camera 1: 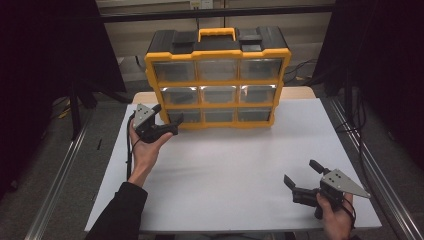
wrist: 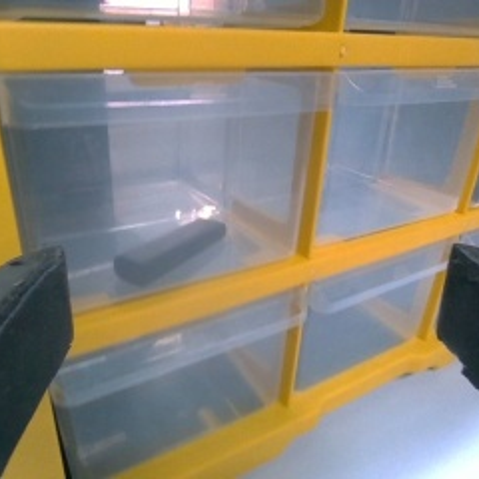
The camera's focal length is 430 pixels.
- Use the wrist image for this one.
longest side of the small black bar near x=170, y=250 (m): 0.046
